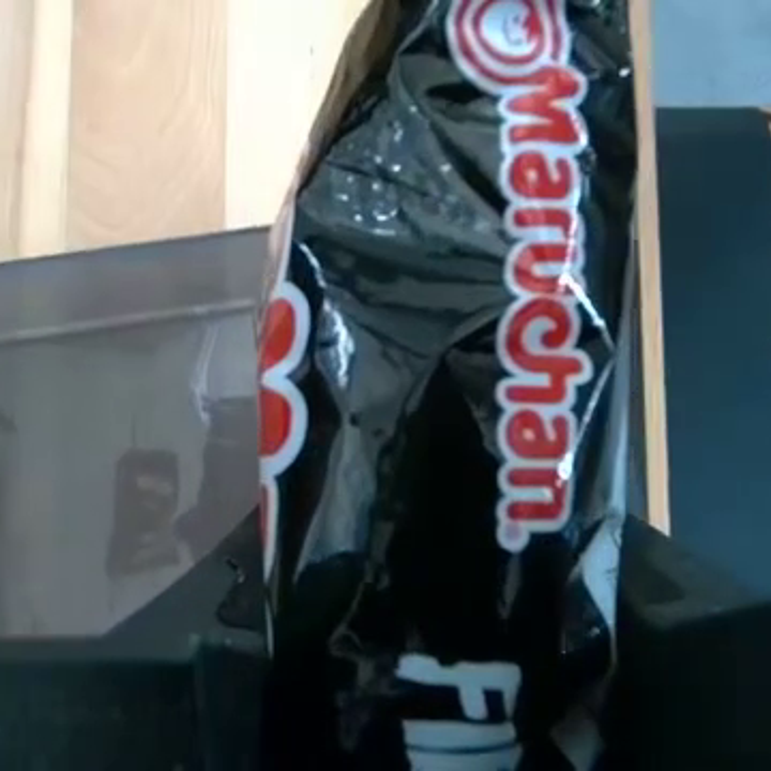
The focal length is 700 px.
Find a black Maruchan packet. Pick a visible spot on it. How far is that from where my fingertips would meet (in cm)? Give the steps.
Where the fingertips would meet: at (391, 507), depth ≈ 10.9 cm
Black Maruchan packet: at (442, 328), depth ≈ 6.3 cm
Ahead = object depth - fingertip depth = 6.3 - 10.9 = -4.6 cm
Right of the fingertips ≈ 0.0 cm
Down from the fingertips ≈ -2.4 cm
Distance = sqrt(ahead^2 + right^2 + down^2) = sqrt((-4.6)^2 + 0.0^2 + (-2.4)^2) = 5.2 cm
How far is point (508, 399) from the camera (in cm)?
6.2
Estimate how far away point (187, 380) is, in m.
0.205
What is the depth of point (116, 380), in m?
0.203
